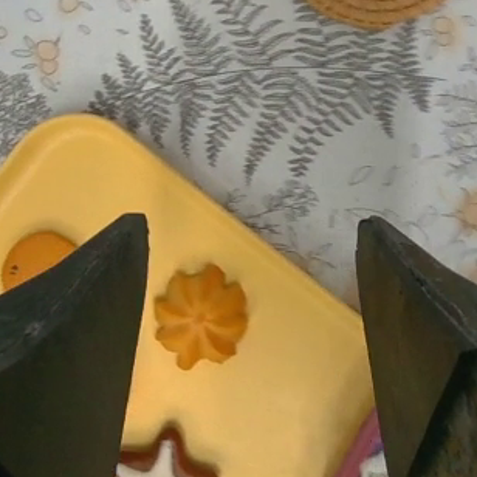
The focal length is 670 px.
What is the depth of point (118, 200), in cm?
30.5
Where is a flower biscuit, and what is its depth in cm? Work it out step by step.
Location: (200, 316)
Edge pixels: (157, 325), (247, 306)
Apparent size = √((247 - 157)² + (325 - 306)²) = 92 px
Real size ≈ 4.1 cm
Depth = focal length × real size / apparent size = 670 × 4.1 / 92 = 29.9 cm
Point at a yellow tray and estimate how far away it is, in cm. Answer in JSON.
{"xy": [58, 166], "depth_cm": 30.8}
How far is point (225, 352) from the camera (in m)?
0.295
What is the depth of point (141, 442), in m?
0.304
